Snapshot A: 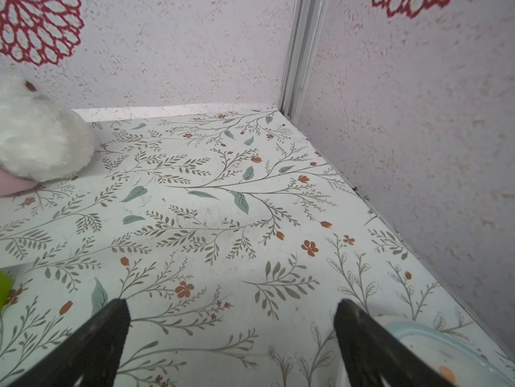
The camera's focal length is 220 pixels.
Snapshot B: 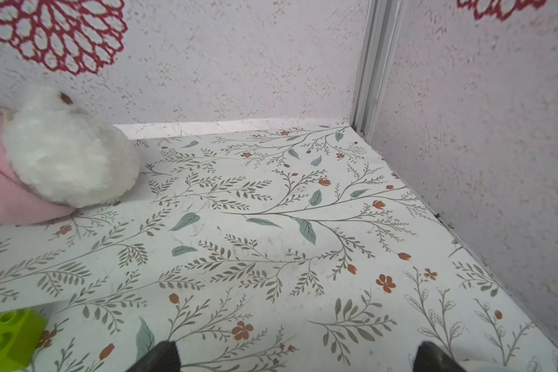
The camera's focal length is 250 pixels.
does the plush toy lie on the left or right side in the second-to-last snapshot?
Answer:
left
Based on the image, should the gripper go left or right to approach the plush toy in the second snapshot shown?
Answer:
left
